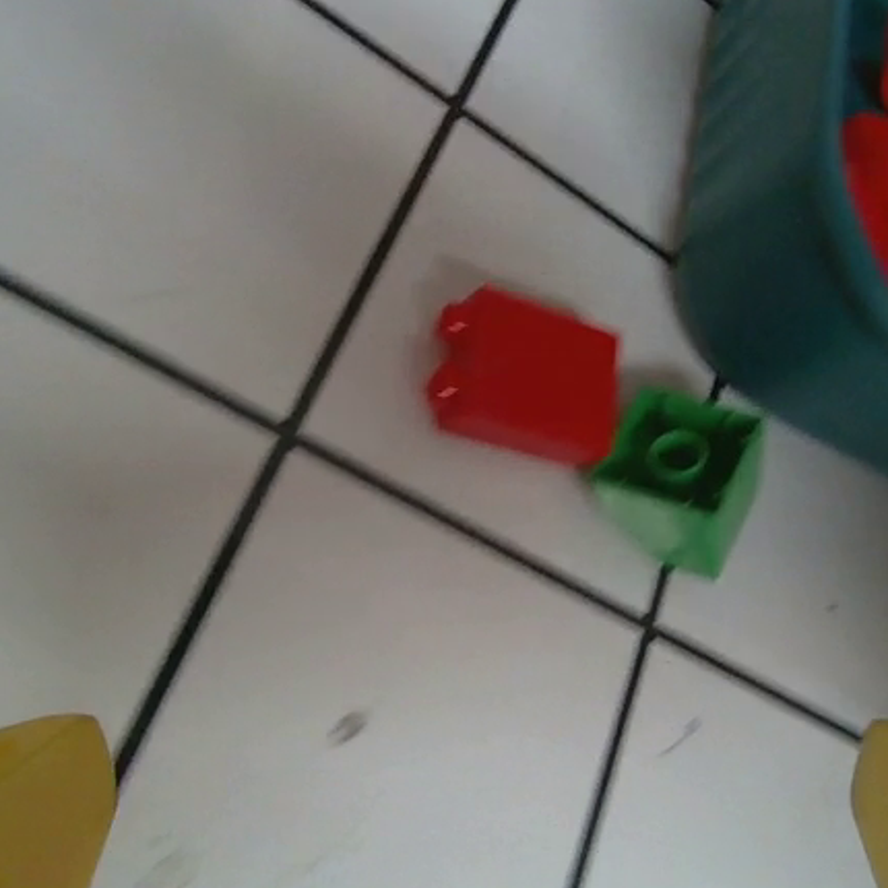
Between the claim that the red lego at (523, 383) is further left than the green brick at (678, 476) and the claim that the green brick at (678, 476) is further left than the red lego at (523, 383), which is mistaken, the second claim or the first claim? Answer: the second claim
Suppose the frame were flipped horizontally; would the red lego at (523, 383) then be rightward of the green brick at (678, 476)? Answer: yes
